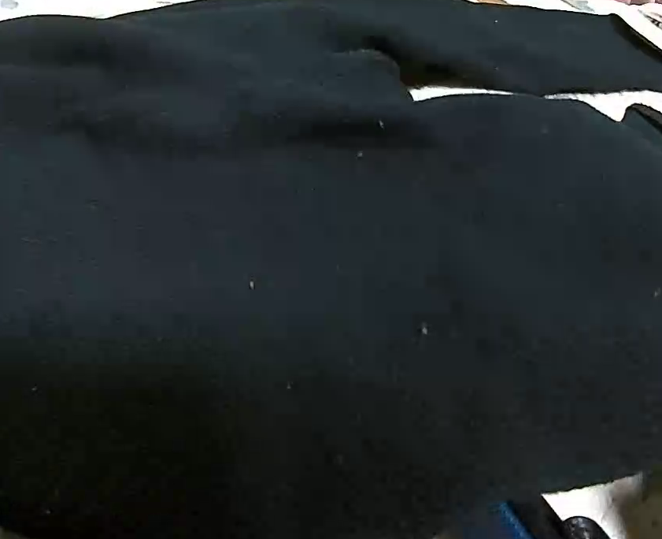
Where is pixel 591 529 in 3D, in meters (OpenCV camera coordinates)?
(0.052, 0.047, 0.072)

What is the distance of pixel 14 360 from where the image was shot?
0.262ft

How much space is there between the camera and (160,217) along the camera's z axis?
0.12 metres

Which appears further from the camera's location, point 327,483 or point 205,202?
point 205,202

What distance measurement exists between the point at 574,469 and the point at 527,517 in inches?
0.88

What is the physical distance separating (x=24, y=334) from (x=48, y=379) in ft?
0.04

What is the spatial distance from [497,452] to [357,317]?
0.131ft

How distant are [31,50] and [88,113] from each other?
0.07 meters

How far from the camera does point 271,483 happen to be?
81 mm

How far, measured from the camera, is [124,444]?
3.08 inches

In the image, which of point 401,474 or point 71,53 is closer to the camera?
point 401,474

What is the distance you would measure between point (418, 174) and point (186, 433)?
88 mm

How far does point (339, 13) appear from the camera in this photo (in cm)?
20.9

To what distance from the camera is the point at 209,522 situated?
0.08m

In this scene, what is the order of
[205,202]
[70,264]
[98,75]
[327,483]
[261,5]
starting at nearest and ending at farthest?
[327,483] < [70,264] < [205,202] < [98,75] < [261,5]

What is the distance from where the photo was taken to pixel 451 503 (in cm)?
8.4

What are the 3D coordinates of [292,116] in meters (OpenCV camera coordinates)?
(-0.011, -0.047, 0.144)

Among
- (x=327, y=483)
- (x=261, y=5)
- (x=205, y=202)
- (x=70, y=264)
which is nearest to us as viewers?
(x=327, y=483)

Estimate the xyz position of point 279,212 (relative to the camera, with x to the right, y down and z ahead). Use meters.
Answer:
(-0.013, -0.014, 0.121)

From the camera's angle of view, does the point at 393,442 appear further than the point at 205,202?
No

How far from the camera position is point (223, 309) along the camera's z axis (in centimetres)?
9.5

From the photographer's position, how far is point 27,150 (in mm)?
137

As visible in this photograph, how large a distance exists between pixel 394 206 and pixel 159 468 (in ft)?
0.27
